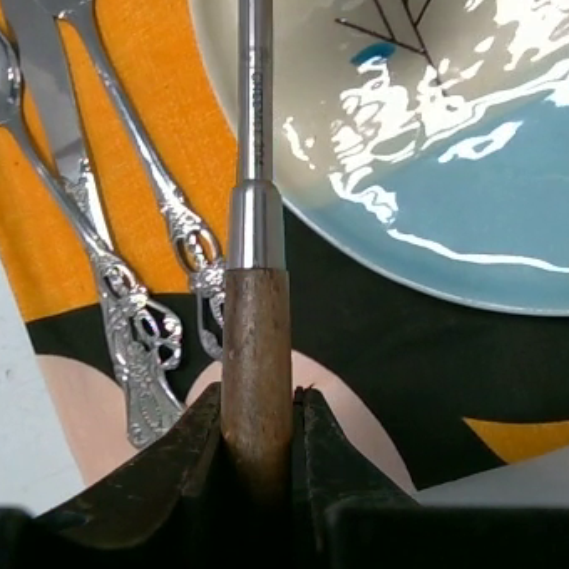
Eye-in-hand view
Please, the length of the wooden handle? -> Somewhere around 3.7 cm.
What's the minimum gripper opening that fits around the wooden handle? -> Just about 1.1 cm.
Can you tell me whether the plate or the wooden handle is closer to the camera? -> The wooden handle is nearer the lens.
